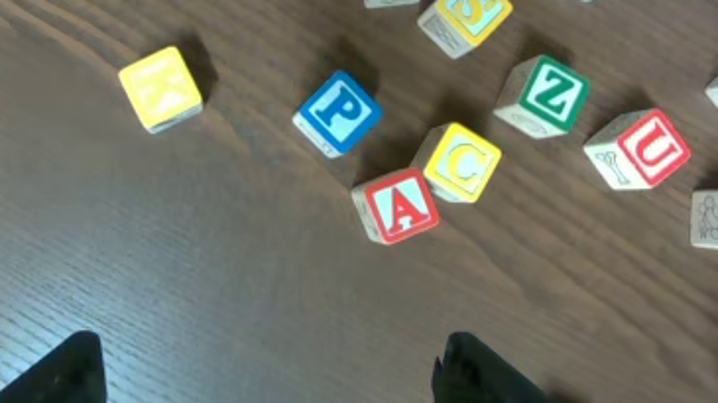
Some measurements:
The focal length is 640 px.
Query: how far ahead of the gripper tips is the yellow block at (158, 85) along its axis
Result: For the fingertips to be even with the yellow block at (158, 85), the arm must advance 213 millimetres.
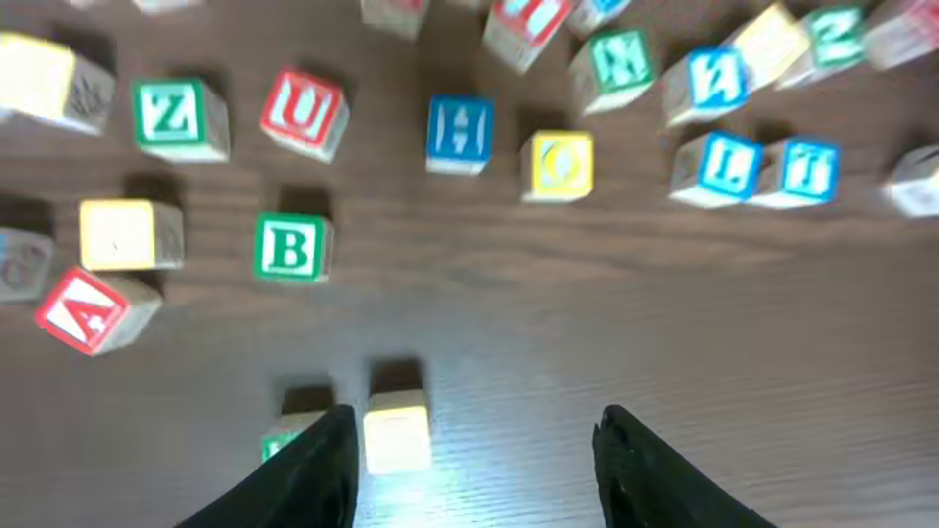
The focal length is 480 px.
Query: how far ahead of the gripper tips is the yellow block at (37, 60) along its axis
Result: For the fingertips to be even with the yellow block at (37, 60), the arm must advance 152 millimetres.
